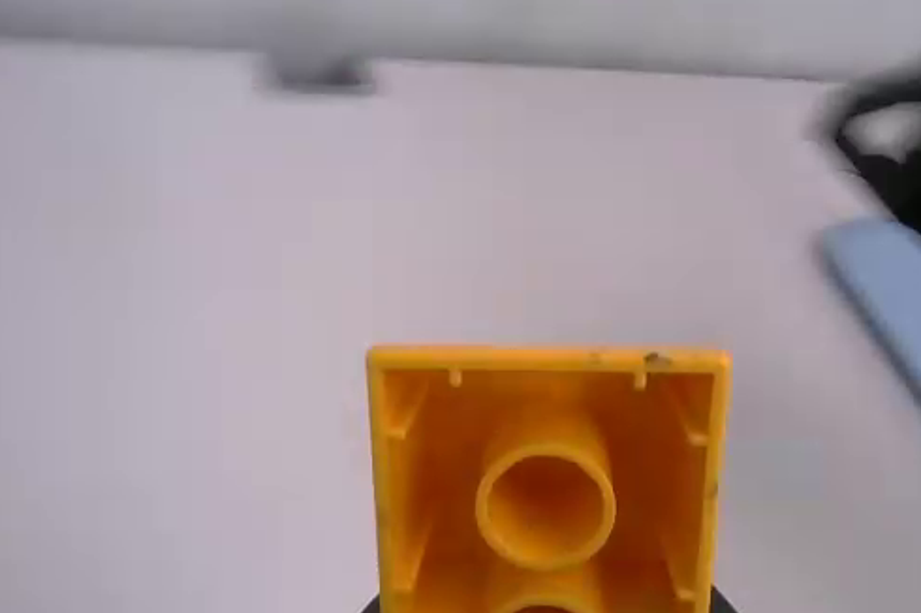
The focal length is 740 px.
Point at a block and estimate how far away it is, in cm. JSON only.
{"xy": [549, 476], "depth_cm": 8.0}
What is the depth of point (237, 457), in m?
0.288
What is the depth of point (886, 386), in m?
0.540
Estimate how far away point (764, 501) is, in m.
0.417
